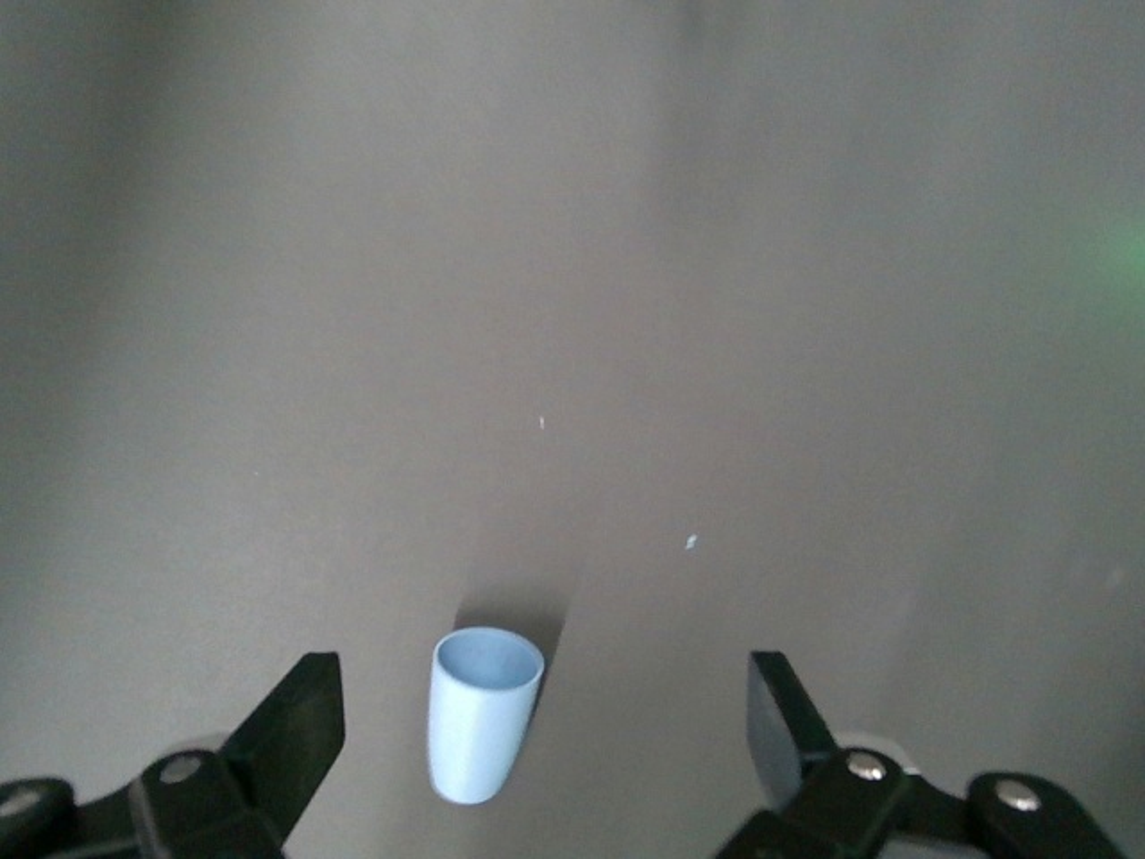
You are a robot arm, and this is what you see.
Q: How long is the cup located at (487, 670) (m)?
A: Approximately 0.126m.
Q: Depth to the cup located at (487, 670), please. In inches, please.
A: Approximately 20.3in.
